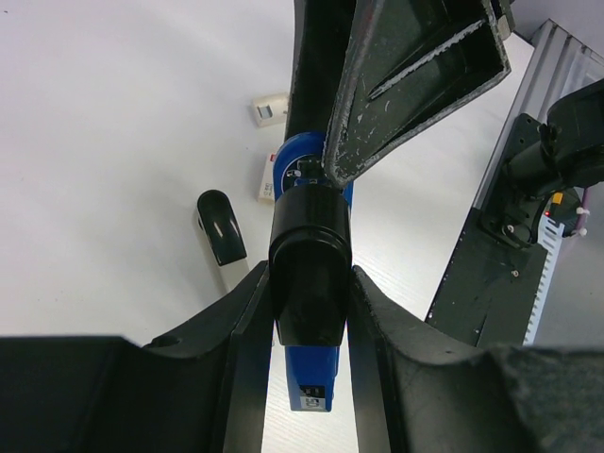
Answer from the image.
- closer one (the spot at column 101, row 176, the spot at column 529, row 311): the spot at column 101, row 176
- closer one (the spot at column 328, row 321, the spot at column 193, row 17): the spot at column 328, row 321
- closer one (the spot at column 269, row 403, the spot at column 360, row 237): the spot at column 269, row 403
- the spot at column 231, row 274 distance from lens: 30.9 centimetres
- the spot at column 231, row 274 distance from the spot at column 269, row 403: 12.7 centimetres
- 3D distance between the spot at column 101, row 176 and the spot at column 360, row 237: 26.7 centimetres
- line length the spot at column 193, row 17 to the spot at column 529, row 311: 52.3 centimetres
